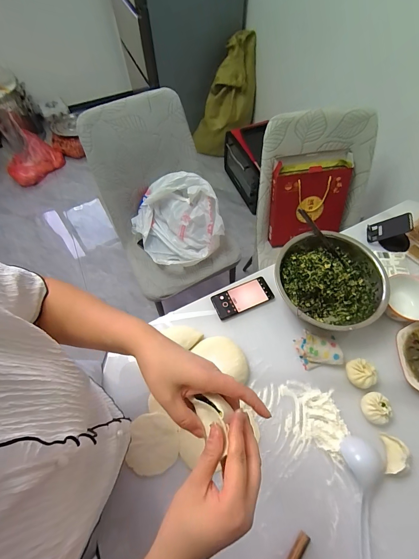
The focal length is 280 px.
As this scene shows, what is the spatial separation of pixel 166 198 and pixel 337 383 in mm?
910

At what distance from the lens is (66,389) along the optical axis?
292 mm

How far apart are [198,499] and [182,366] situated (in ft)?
0.40

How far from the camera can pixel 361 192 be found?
110.2 cm

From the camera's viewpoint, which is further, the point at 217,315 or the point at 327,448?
the point at 217,315

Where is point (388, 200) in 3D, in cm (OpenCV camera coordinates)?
(83.2, -36.7, 128.9)

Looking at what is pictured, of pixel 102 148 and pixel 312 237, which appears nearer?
pixel 312 237

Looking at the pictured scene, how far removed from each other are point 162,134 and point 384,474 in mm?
1203

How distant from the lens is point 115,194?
106.9 centimetres

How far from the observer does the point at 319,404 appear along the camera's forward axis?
63.5 centimetres

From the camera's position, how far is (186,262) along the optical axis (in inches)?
42.74

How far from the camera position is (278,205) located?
107.0cm

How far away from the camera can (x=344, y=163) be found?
3.327ft

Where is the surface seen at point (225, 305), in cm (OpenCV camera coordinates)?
(4.4, 7.1, 74.5)

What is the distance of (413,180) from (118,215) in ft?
4.26

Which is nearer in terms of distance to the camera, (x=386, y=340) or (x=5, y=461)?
(x=5, y=461)

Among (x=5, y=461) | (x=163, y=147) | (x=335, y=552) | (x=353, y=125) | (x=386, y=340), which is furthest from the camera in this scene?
(x=163, y=147)

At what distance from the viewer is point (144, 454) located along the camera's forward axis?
1.948ft

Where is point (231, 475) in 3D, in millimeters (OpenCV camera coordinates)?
(21, 187, 264)

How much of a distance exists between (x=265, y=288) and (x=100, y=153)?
80.6 centimetres

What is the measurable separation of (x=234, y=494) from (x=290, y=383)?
441 millimetres

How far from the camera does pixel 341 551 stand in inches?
20.43

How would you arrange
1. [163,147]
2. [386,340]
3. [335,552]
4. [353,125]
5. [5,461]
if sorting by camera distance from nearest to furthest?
[5,461]
[335,552]
[386,340]
[353,125]
[163,147]
